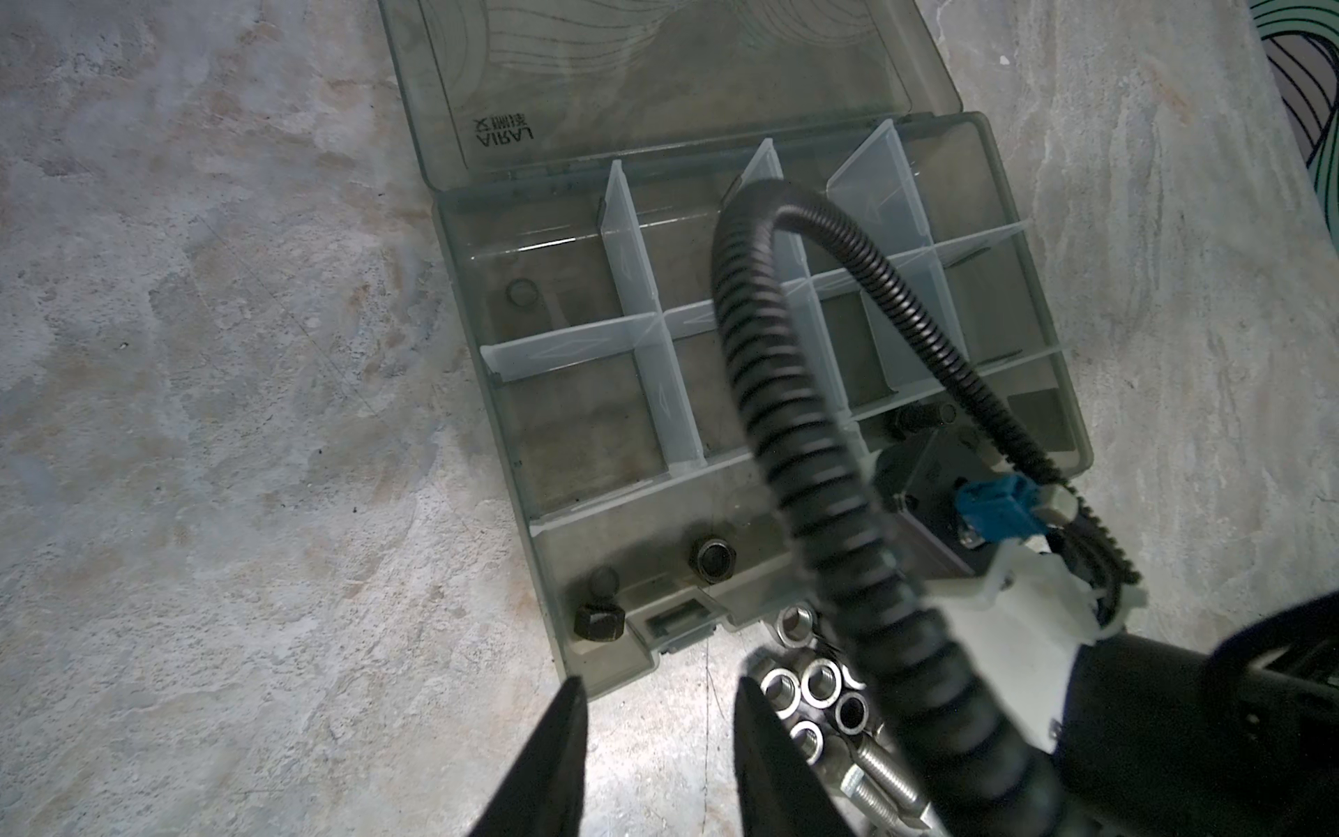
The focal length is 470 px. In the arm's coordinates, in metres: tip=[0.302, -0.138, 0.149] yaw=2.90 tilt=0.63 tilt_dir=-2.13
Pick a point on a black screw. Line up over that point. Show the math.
Black screw: at (600, 623)
Spot straight below the gripper: (589, 581)
Gap right in the image ≈ 0.002 m
Gap up in the image ≈ -0.013 m
Image right, in the arm's axes = (cos(yaw), sin(yaw)) = (cos(2.90), sin(2.90)) = (-0.971, 0.239)
Image up, in the arm's axes = (-sin(yaw), cos(yaw)) = (-0.239, -0.971)
Move = gap right · image right + gap up · image up = 0.002 · (-0.971, 0.239) + (-0.013) · (-0.239, -0.971) = (0.001, 0.013) m
Goal = tip + move = (0.302, -0.138) + (0.001, 0.013) = (0.303, -0.125) m
Distance to move = √(0.001² + 0.013²) = 0.013 m
Lined up to begin with (within 0.02 m)? 0.013 < 0.02, so yes
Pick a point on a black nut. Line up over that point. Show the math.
Black nut: at (715, 562)
Spot straight below the gripper: (589, 581)
Gap right in the image ≈ 0.062 m
Gap up in the image ≈ 0.008 m
Image right, in the arm's axes = (cos(yaw), sin(yaw)) = (cos(2.90), sin(2.90)) = (-0.971, 0.239)
Image up, in the arm's axes = (-sin(yaw), cos(yaw)) = (-0.239, -0.971)
Move = gap right · image right + gap up · image up = 0.062 · (-0.971, 0.239) + 0.008 · (-0.239, -0.971) = (-0.062, 0.007) m
Goal = tip + move = (0.302, -0.138) + (-0.062, 0.007) = (0.240, -0.131) m
Distance to move = √((-0.062)² + 0.007²) = 0.062 m
Lined up to begin with (within 0.02 m)? 0.062 ≥ 0.02, so no
